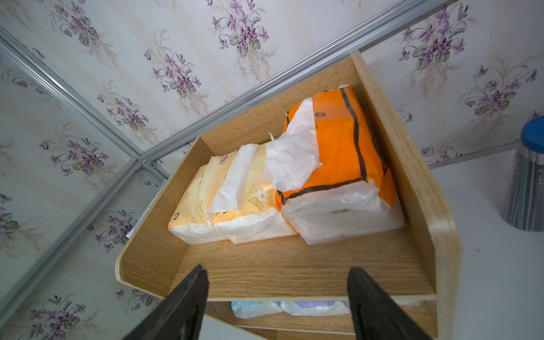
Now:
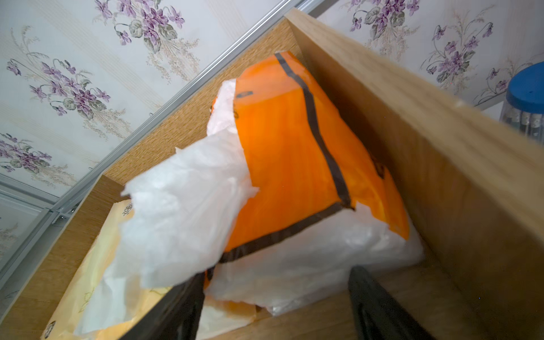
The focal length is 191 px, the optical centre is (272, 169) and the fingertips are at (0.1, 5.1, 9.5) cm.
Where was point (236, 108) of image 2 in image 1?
[316, 122]
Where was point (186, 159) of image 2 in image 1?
[291, 140]
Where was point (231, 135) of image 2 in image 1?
[312, 135]
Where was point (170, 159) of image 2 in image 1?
[282, 138]
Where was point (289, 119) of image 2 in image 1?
[344, 134]
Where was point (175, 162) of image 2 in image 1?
[286, 141]
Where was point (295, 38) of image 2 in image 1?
[354, 71]
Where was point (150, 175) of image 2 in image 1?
[275, 144]
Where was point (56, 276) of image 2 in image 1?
[176, 191]
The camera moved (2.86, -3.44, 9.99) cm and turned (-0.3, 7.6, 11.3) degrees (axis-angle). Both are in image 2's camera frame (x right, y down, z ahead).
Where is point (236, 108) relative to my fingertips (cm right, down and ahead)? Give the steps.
Same point in image 1: (316, 122)
Lens distortion: small
Without the rotation = (316, 122) rotated by (0.3, -7.6, -11.3) degrees = (280, 117)
Parallax in x = 280 - 236 = 44 px
Pixels from centre = 280 - 272 = 8 px
Depth = (focal length * move right - pixels from centre * move ahead) / parallax = (191 * 2.86 - 8 * 9.99) / 44 = (546.26 - 79.92) / 44 = 466.34 / 44 = 10.6 cm
Right of the camera ~ -2.0 cm
Down from the camera ~ -3.1 cm
Offset = (right, down, depth) - fingertips = (-2.0, -3.1, 10.6) - (0.1, 5.1, 9.5) = (-2.1, -8.2, 1.1) cm
Would the fingertips close on that exact spot? no
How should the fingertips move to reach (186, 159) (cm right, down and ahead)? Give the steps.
Same point in image 1: (291, 140)
Lens distortion: small
Without the rotation = (291, 140) rotated by (0.3, -7.6, -11.3) degrees = (260, 138)
Parallax in x = 260 - 186 = 74 px
Pixels from centre = 260 - 272 = -12 px
Depth = (focal length * move right - pixels from centre * move ahead) / parallax = (191 * 2.86 - (-12) * 9.99) / 74 = (546.26 - (-119.88)) / 74 = 666.14 / 74 = 9.0 cm
Right of the camera = (x - centre x) * depth / focal length = (186 - 272) * 9.0 / 191 = -4.1 cm
Down from the camera = (y - centre y) * depth / focal length = (159 - 169) * 9.0 / 191 = -0.5 cm
Offset = (right, down, depth) - fingertips = (-4.1, -0.5, 9.0) - (0.1, 5.1, 9.5) = (-4.2, -5.6, -0.5) cm
Would the fingertips close on that exact spot? no
